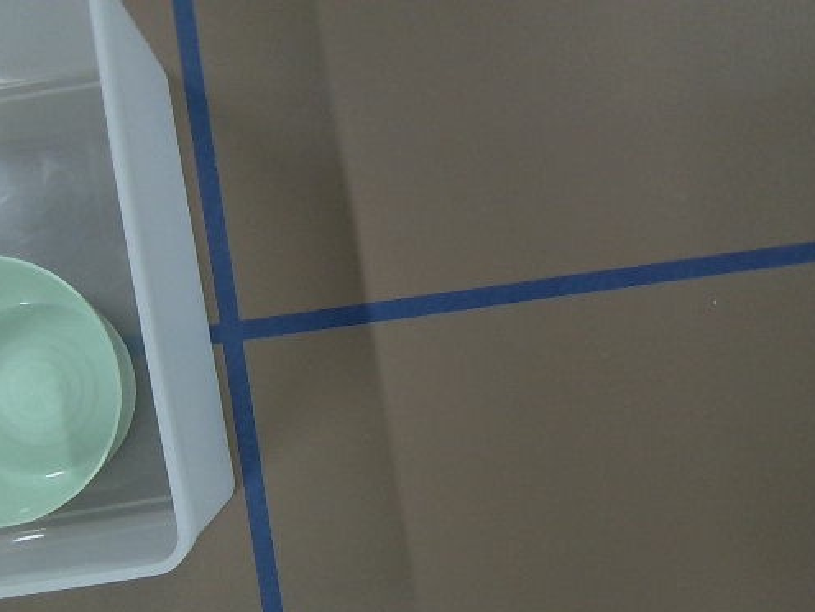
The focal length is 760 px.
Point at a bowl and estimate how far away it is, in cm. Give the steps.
Location: (13, 390)
Edge pixels: (25, 262), (25, 522)
Size in the image = 522 - 262 = 260 px
Actual size ≈ 12.1 cm
Depth = focal length * actual size / size in the image = 760 * 12.1 / 260 = 35.4 cm
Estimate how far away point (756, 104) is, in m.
0.376
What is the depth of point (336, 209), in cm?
37.6
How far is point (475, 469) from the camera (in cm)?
38.0
